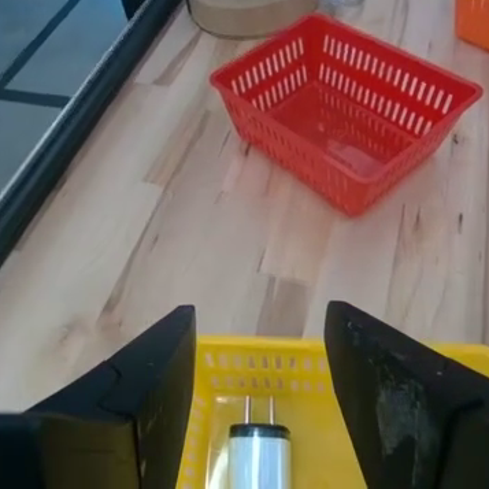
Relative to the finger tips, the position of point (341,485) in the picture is lower.
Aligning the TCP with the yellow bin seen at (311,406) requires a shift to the right.
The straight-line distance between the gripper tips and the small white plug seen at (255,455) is 12 centimetres.
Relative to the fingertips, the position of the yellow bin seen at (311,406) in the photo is lower.
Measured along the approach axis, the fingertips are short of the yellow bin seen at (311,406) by 10 centimetres.
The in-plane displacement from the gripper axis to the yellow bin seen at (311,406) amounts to 4 centimetres to the right and 11 centimetres down.
